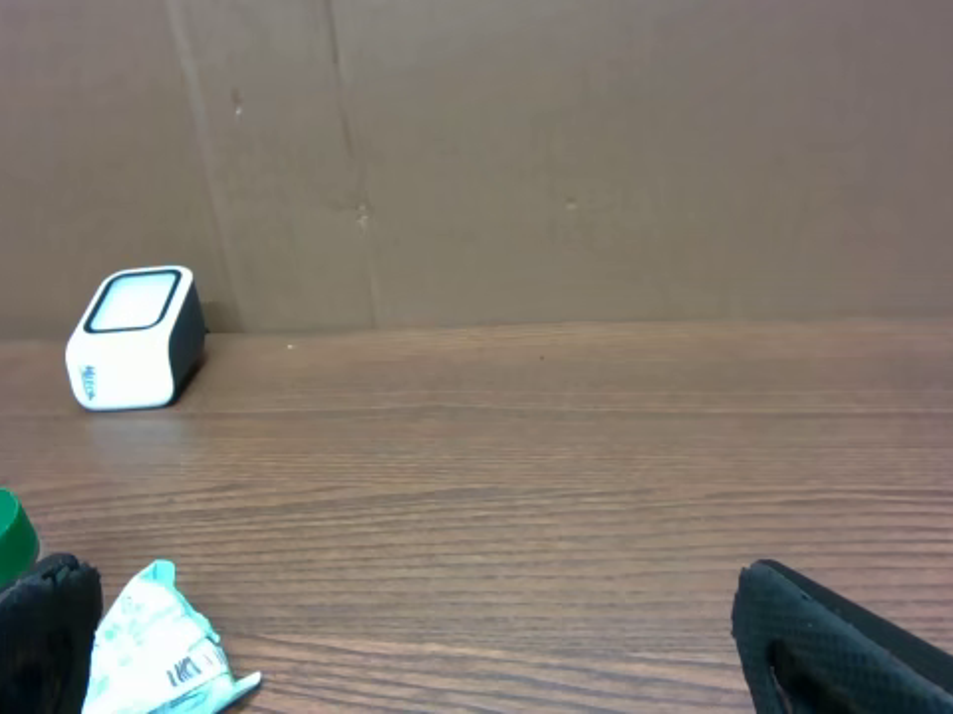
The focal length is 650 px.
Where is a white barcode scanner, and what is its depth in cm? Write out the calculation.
Location: (132, 354)
Edges: (68, 343), (203, 334)
Span in pixels = √((203 - 68)² + (343 - 334)²) = 135 px
True span ≈ 11.2 cm
Distance from the camera = focal length · true span / span in pixels = 650 · 11.2 / 135 = 53.9 cm
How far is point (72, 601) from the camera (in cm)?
8.7
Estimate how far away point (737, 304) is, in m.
0.593
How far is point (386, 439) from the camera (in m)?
0.473
